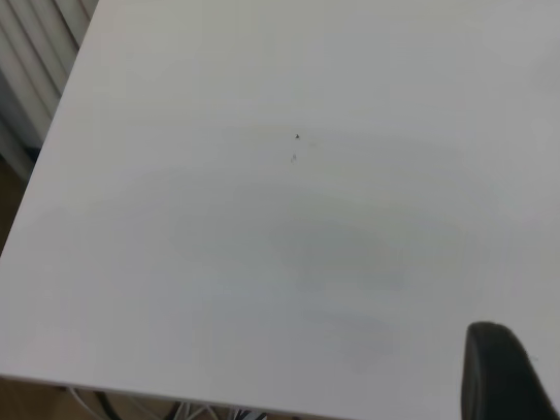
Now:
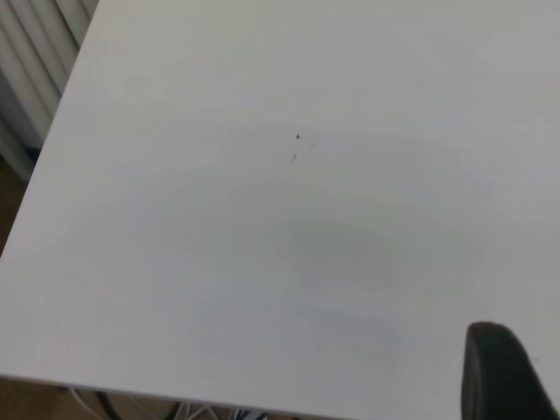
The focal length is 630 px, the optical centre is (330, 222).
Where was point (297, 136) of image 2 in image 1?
[296, 136]
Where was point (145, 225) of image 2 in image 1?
[144, 225]
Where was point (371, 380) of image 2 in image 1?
[370, 380]
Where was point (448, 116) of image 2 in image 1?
[447, 116]
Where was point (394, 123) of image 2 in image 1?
[393, 123]
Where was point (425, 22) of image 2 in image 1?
[424, 22]
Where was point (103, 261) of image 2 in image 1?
[102, 261]
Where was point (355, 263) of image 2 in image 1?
[354, 263]
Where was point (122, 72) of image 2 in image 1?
[121, 72]
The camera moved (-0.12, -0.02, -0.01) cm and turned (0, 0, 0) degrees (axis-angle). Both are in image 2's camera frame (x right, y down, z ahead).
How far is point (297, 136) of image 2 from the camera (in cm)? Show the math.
In image 1: (296, 136)
Lens distortion: small
Corrected for the turn = (296, 136) rotated by (0, 0, 0) degrees = (296, 136)
Disparity in x = 296 - 297 = -1 px, too small to triangulate
Depth: about 55.6 cm
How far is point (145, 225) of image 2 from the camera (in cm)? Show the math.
In image 1: (144, 225)
Lens distortion: small
Corrected for the turn = (144, 225) rotated by (0, 0, 0) degrees = (144, 225)
Disparity in x = 144 - 145 = -1 px, too small to triangulate
Depth: about 51.6 cm
